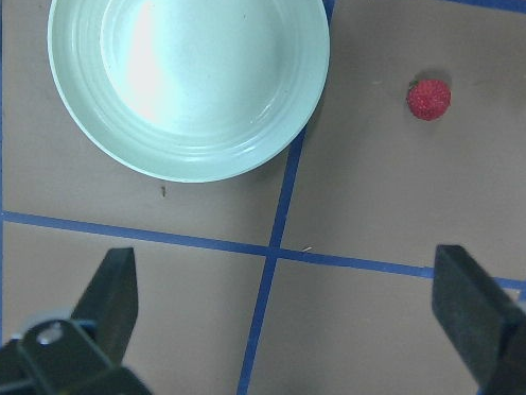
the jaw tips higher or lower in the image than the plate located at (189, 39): lower
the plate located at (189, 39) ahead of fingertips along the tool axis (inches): 8.9
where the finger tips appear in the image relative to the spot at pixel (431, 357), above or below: above
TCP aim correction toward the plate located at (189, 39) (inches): left by 2.4 / up by 2.6
